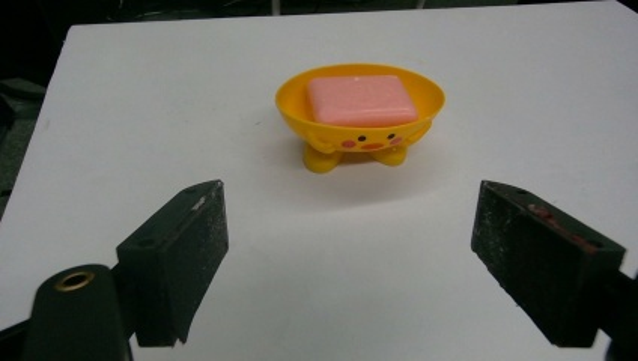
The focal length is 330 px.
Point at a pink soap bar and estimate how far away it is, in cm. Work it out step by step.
Pixel: (366, 101)
Edge pixels: (310, 101), (411, 101)
Apparent span = 411 - 310 = 101 px
True span ≈ 7.3 cm
Depth = focal length × true span / apparent span = 330 × 7.3 / 101 = 23.9 cm
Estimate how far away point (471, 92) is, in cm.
34.8
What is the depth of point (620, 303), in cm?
6.2
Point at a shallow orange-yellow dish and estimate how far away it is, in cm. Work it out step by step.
Pixel: (384, 142)
Edge pixels: (287, 123), (441, 107)
Apparent span = √((441 - 287)² + (123 - 107)²) = 155 px
True span ≈ 11.6 cm
Depth = focal length × true span / apparent span = 330 × 11.6 / 155 = 24.7 cm
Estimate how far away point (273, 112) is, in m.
0.30
